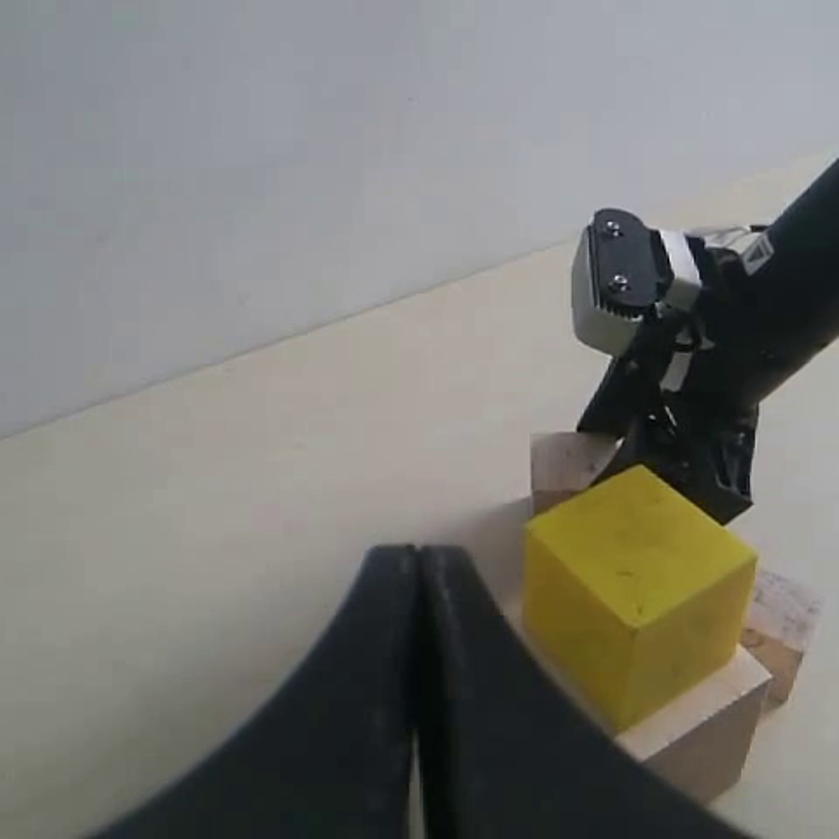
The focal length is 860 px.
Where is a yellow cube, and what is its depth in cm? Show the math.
Position in the image: (638, 586)
Opposite edges: (578, 497), (700, 680)
Size in pixels = √((700 - 578)² + (680 - 497)²) = 220 px
True size ≈ 8.4 cm
Depth = focal length × true size / size in pixels = 860 × 8.4 / 220 = 32.8 cm
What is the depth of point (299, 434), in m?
0.591
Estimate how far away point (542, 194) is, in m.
0.735
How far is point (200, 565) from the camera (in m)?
0.506
